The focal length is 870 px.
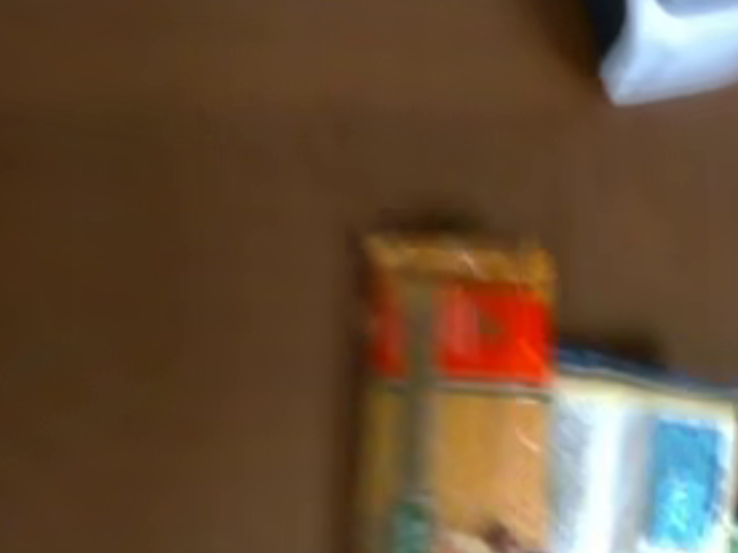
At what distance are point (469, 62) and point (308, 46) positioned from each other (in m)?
0.09

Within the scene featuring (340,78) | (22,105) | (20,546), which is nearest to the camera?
(20,546)

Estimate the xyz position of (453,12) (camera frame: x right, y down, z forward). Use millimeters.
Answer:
(46, -147, 490)

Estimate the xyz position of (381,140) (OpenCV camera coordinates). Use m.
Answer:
(0.006, -0.073, 0.469)

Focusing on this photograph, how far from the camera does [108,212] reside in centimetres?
43.8

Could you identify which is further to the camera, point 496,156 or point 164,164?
point 496,156

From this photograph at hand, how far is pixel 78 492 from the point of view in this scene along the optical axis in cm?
41.1

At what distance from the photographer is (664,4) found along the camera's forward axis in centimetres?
43.6

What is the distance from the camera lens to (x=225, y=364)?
0.43 meters

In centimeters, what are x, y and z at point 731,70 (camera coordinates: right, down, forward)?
(20.3, -11.6, 49.6)

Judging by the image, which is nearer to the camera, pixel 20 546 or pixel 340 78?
pixel 20 546

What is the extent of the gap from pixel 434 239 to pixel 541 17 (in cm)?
14.6

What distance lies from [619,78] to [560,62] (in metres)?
0.04

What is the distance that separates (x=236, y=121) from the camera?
1.502ft

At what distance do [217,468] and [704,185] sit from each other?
31.0 centimetres

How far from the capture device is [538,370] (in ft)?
1.36

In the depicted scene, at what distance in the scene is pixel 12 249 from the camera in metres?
0.43

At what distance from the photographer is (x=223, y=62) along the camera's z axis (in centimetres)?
46.2

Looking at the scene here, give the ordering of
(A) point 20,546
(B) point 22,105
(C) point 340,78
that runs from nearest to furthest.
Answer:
(A) point 20,546 < (B) point 22,105 < (C) point 340,78

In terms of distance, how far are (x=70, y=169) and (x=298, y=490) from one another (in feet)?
0.65

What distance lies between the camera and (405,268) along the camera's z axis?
17.15 inches

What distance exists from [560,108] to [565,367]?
0.493 feet
